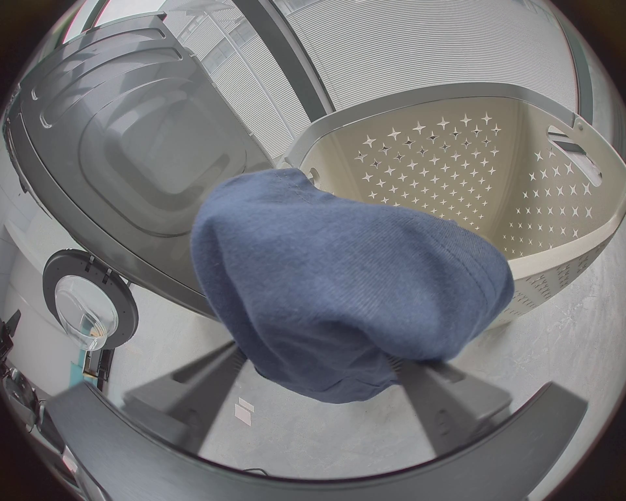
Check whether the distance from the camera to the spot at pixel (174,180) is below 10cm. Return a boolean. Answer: false
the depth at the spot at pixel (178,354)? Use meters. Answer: About 0.588m.
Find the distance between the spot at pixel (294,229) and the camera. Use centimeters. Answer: The camera is 5.2cm from the spot at pixel (294,229).
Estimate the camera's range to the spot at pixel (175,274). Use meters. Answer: The camera is 0.197m from the spot at pixel (175,274).
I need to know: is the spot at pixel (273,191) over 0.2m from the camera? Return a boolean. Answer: false
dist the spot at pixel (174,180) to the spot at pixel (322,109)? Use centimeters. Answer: About 52.5cm apart.
